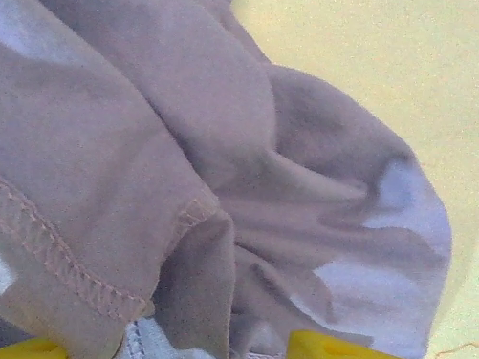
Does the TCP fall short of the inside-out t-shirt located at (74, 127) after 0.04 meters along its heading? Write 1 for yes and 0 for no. 0
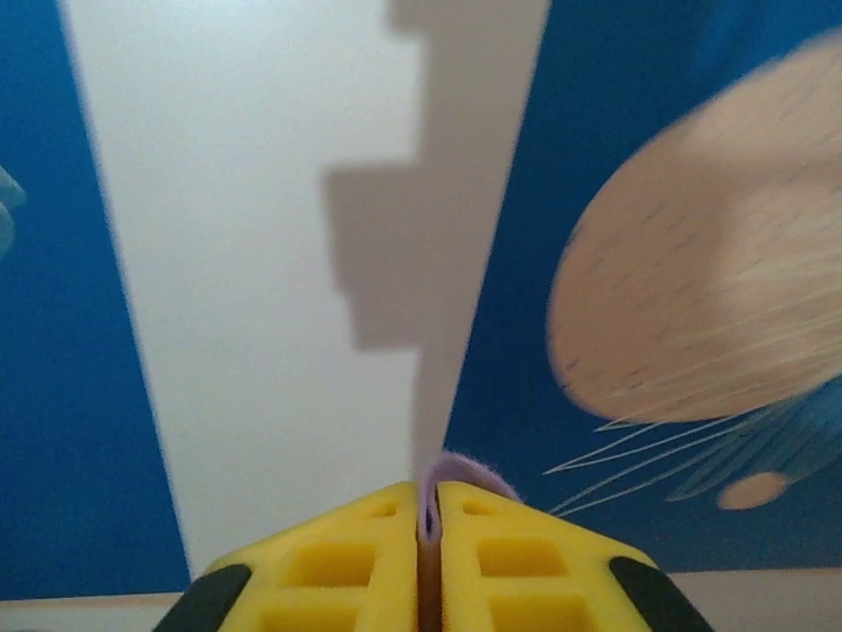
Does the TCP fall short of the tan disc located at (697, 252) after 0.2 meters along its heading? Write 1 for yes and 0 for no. 0
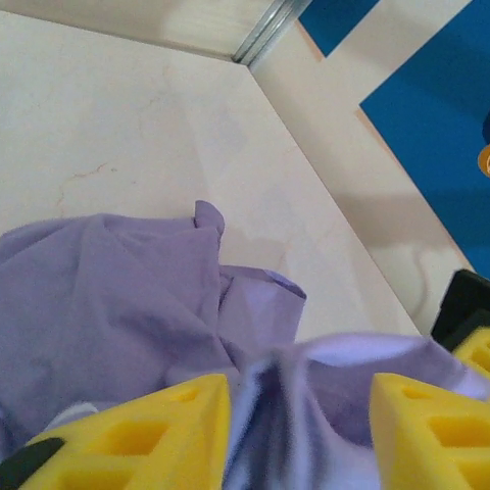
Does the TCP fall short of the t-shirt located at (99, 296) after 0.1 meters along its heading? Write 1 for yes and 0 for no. 1
